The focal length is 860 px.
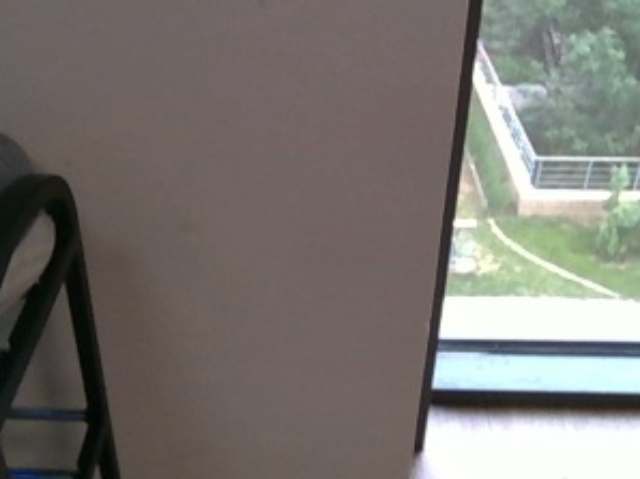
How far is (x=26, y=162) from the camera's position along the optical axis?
0.508 meters

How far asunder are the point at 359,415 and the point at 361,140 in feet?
0.782

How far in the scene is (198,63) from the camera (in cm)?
49.4

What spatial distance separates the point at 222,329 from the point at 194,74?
192 mm

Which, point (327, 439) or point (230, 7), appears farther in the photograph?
point (327, 439)

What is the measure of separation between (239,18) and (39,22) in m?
0.113

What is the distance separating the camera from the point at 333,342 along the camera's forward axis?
2.034 feet

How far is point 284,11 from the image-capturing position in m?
0.481

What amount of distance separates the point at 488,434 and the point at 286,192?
0.651 meters

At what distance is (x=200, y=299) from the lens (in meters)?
0.587

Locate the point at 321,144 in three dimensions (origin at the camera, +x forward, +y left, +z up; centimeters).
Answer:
(52.9, 0.0, 5.8)

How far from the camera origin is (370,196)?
552 mm

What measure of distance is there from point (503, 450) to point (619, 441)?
0.148 meters

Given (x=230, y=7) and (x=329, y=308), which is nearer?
(x=230, y=7)

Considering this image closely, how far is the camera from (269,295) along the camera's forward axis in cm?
59.0

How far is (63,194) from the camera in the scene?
0.488 meters

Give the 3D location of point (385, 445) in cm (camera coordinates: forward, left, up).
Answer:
(68.1, -5.1, -16.3)

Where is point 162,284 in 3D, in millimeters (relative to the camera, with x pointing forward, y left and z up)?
(577, 108, -31)

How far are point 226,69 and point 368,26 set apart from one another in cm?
8.5

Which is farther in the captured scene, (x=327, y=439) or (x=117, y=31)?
(x=327, y=439)

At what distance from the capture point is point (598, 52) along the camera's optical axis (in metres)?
0.923
